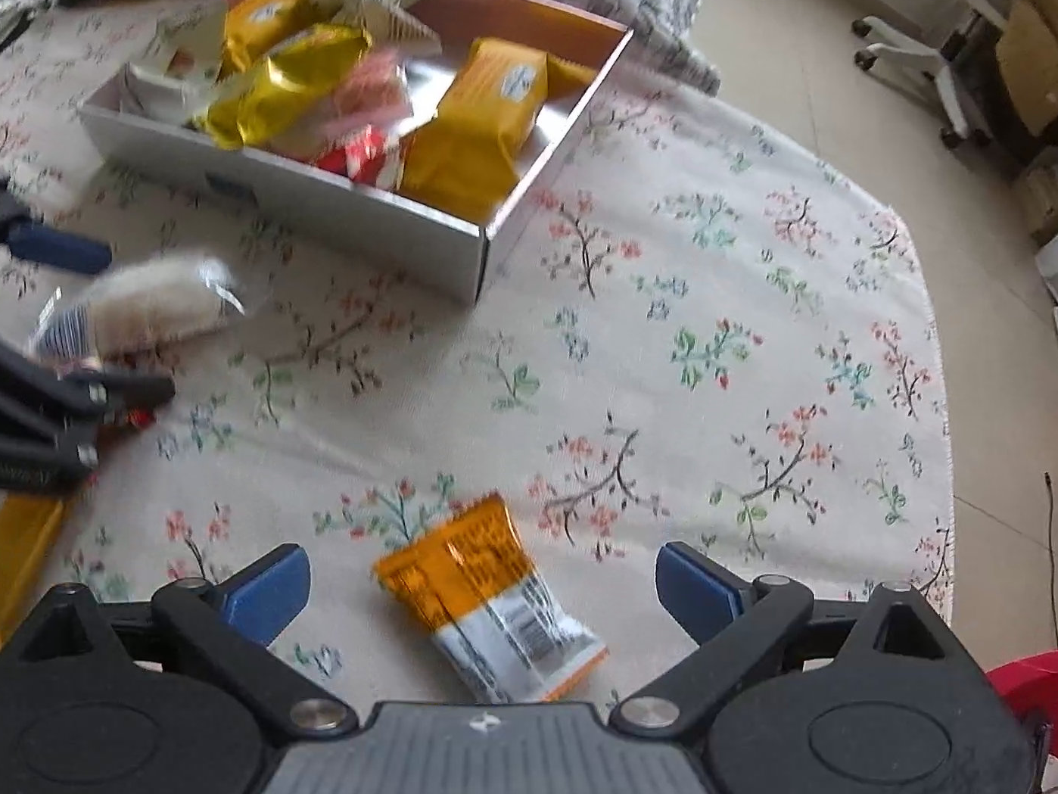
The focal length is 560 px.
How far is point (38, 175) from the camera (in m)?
0.246
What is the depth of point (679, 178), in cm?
28.2
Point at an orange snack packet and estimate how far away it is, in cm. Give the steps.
Pixel: (488, 601)
Opposite edges: (440, 648), (541, 576)
Size in pixels = sqrt((541 - 440)^2 + (648 - 576)^2) = 124 px
True size: about 4.1 cm
Distance = focal length * true size / size in pixels = 560 * 4.1 / 124 = 18.5 cm
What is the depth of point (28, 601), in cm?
16.5
